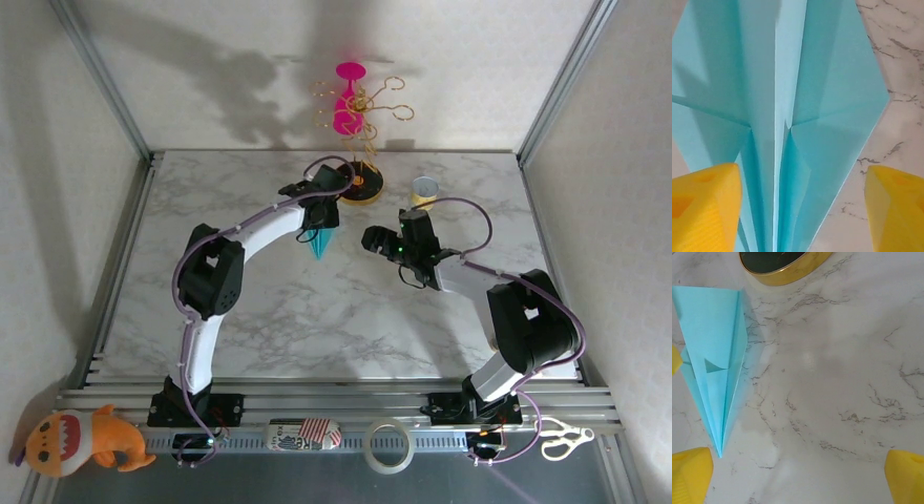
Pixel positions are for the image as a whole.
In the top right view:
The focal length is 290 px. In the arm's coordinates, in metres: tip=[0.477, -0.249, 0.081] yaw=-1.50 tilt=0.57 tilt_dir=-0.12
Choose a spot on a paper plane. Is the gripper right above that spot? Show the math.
Paper plane: pixel (779, 62)
Spot straight below the gripper: (793, 157)
Error right in the picture: about -0.007 m
Error up in the picture: about 0.044 m
Picture right, in the arm's axes = (cos(yaw), sin(yaw)) = (cos(-1.50), sin(-1.50)) = (0.071, -0.997)
Picture up, in the arm's axes = (-sin(yaw), cos(yaw)) = (0.997, 0.071)
Move = error right * picture right + error up * picture up = -0.007 * (0.071, -0.997) + 0.044 * (0.997, 0.071) = (0.043, 0.010) m
New position = tip + move = (0.477, -0.249) + (0.043, 0.010) = (0.520, -0.239) m
Distance to move = sqrt(0.043^2 + 0.010^2) = 0.044 m
Lined up (within 0.02 m)? 0.044 >= 0.02, so no
